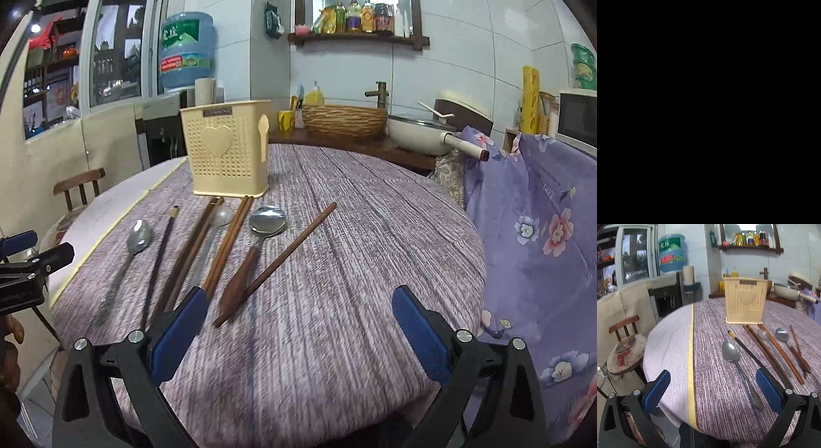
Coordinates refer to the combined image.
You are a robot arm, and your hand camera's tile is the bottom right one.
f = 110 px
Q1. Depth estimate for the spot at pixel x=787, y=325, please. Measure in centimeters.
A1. 31.7

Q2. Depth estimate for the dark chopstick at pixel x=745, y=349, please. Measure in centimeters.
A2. 23.1

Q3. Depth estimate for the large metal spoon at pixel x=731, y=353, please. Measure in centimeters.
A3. 21.1

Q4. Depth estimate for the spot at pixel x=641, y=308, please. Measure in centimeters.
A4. 79.8

